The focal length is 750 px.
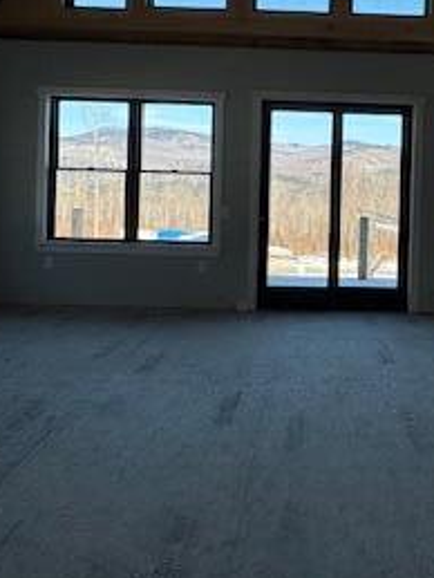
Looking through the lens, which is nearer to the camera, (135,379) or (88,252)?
(135,379)

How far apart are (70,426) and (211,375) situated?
4.29 ft

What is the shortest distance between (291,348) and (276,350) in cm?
16

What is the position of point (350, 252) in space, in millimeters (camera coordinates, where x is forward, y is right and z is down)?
(8068, 1448, -411)

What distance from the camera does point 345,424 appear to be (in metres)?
4.66

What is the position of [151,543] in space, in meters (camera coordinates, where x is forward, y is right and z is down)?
(3.33, -0.25, 1.01)

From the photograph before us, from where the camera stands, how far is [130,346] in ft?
21.7

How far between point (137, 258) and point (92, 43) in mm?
2320

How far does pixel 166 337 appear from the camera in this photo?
22.8 ft

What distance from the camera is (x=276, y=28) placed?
7493 mm

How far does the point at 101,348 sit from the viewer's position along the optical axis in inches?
258

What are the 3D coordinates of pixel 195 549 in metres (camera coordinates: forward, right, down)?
(3.26, -0.07, 1.03)

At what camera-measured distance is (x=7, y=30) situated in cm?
788

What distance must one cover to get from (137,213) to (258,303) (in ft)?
5.28

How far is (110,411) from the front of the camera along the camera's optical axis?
16.3 ft

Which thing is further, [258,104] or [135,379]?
[258,104]

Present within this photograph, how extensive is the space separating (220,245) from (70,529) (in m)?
4.91

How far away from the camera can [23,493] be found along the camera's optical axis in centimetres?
384

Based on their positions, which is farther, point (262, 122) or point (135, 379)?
point (262, 122)

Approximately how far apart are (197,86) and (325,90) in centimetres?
135

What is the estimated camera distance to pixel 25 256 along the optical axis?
27.5ft
